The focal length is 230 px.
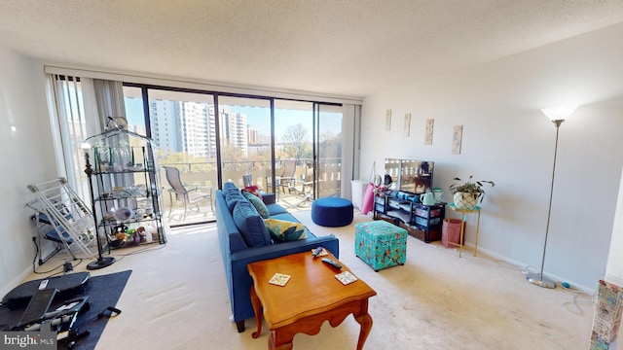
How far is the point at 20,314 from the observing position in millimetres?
1942

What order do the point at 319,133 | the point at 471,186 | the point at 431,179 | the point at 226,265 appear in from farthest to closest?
the point at 319,133, the point at 431,179, the point at 471,186, the point at 226,265

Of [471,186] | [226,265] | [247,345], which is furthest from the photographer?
[471,186]

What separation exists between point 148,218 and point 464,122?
15.2 ft

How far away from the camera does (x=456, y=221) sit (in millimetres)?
3301

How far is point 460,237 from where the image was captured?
117 inches

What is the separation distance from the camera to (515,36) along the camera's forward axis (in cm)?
219

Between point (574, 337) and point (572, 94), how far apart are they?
2.14m

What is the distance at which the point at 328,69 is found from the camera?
3.17 m

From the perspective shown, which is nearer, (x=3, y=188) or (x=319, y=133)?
(x=3, y=188)

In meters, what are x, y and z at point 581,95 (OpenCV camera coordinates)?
(2.57, -0.75, 2.23)

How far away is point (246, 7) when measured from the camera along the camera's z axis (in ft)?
5.70

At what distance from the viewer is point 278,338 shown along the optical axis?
1.17 meters

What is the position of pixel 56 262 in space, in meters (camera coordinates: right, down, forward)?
(-3.00, 1.04, 2.77)

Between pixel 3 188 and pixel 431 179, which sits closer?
pixel 3 188

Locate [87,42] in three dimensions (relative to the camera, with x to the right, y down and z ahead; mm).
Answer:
(-2231, -1321, 2332)

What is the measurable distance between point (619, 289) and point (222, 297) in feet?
8.65

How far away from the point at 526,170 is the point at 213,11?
3472 mm

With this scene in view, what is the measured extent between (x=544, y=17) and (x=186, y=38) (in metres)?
3.08

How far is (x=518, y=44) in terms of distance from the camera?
2.37 meters

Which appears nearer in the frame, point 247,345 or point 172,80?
point 247,345

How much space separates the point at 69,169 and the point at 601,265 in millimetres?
6142

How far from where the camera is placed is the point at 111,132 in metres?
3.22
